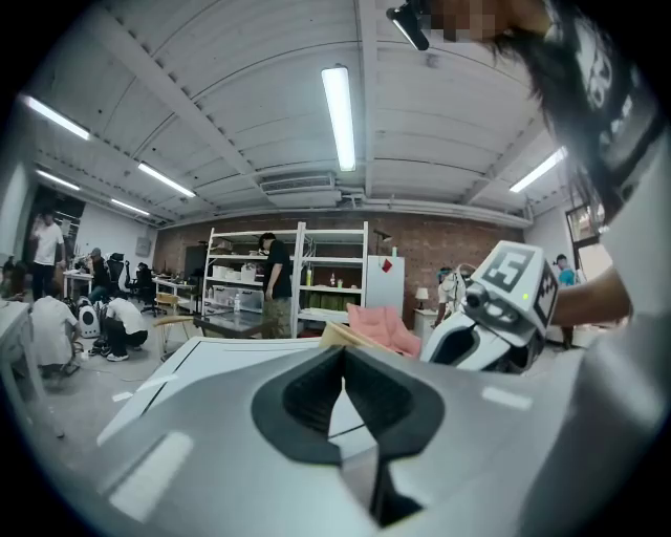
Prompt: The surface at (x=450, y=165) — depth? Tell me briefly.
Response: Seen from the camera, the surface at (x=450, y=165) lies at a depth of 196.7 centimeters.

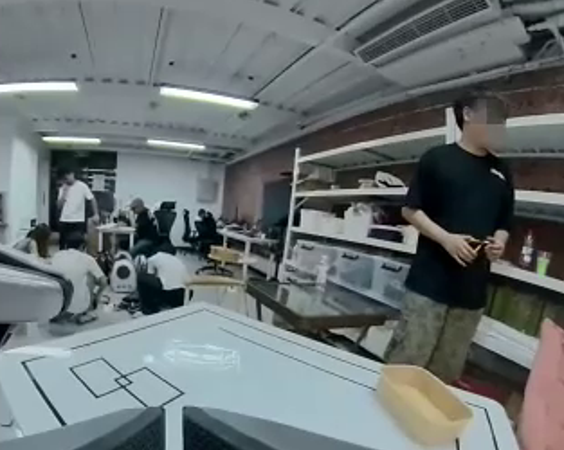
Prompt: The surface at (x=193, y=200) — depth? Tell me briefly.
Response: Seen from the camera, the surface at (x=193, y=200) lies at a depth of 624.5 centimeters.

